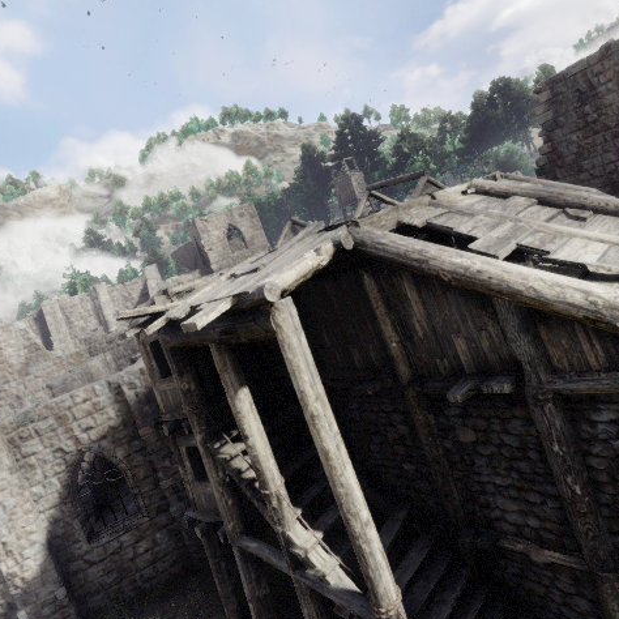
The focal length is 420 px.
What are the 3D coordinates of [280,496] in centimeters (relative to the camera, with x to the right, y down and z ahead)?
(-53, 359, 858)

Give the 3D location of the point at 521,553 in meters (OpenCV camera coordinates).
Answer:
(3.60, 4.06, 7.26)

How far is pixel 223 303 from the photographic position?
21.6ft

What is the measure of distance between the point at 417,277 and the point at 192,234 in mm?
39042

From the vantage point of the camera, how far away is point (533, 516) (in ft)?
22.8

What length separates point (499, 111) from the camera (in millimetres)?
54605

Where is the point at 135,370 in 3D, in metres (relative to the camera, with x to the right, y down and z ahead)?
(-6.00, 2.02, 15.25)

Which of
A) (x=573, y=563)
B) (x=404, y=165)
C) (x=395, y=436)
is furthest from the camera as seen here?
(x=404, y=165)

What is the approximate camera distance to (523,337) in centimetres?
596

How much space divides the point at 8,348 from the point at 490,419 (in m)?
35.2

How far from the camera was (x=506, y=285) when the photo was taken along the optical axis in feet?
19.2

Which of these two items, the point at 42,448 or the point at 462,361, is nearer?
the point at 462,361

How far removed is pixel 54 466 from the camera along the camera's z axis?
15086mm

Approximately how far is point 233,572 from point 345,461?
8.35 metres

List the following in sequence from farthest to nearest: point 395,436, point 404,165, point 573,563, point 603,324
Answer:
point 404,165
point 395,436
point 573,563
point 603,324

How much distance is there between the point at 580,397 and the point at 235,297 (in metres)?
5.22

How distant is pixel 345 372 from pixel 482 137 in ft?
207

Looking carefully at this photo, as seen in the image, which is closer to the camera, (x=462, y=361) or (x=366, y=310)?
(x=462, y=361)

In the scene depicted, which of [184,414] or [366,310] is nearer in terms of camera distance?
[366,310]

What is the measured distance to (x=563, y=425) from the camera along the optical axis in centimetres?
597

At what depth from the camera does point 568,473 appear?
6.10 metres

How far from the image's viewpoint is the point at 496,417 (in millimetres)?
6886

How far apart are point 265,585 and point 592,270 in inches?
397
